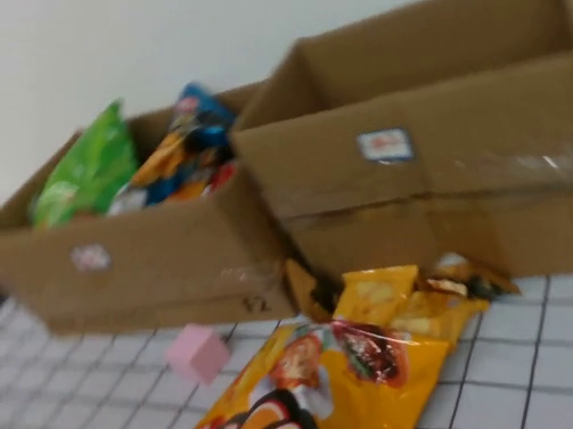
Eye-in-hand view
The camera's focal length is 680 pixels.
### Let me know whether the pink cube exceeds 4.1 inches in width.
No.

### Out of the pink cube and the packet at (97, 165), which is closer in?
The pink cube.

